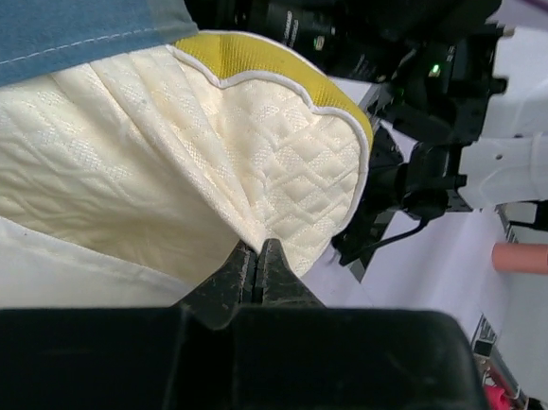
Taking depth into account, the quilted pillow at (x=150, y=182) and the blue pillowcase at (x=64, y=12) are 79 millimetres apart.
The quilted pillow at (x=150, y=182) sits 166 millimetres from the camera.
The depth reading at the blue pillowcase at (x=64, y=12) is 154 millimetres.
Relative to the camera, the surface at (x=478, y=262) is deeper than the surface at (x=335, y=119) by 594 millimetres.
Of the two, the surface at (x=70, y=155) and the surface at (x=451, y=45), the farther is the surface at (x=451, y=45).
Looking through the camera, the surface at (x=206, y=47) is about 173 millimetres away.
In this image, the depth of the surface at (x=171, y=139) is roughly 154 millimetres.
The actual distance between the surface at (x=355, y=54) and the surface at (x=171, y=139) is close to 156 millimetres.
